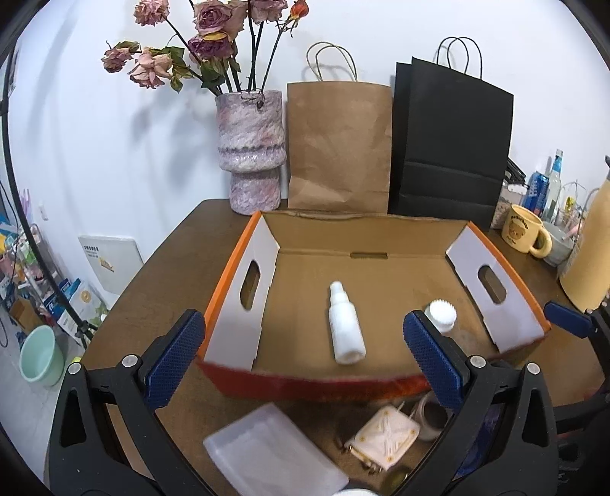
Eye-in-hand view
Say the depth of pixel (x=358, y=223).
31.8 centimeters

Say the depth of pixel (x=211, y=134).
47.0 centimeters

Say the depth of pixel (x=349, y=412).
15.8 centimeters

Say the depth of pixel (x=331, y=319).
22.5 centimeters

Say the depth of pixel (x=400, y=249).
33.6 centimeters

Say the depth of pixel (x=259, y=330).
22.7 centimeters

